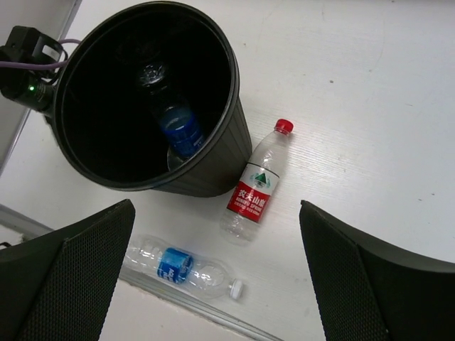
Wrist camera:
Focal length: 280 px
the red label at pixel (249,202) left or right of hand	right
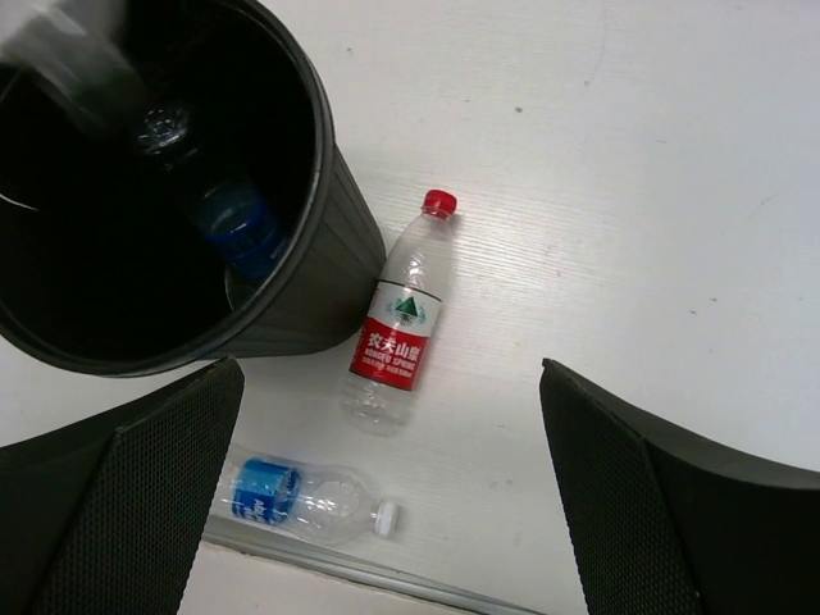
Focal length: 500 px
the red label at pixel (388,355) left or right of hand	left
